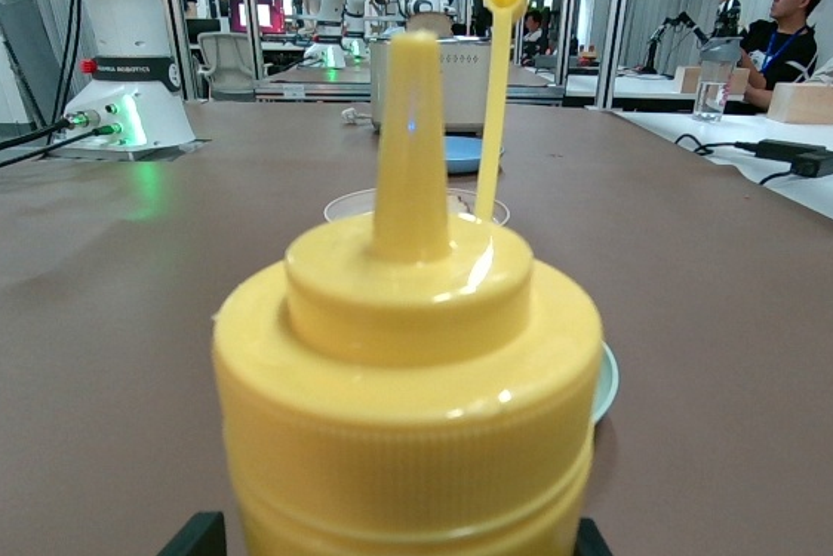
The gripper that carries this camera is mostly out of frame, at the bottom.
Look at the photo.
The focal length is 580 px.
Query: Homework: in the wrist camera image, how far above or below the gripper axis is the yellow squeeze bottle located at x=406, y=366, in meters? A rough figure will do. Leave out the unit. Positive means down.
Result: -0.06
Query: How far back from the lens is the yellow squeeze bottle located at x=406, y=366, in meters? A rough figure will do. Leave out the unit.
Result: 0.08
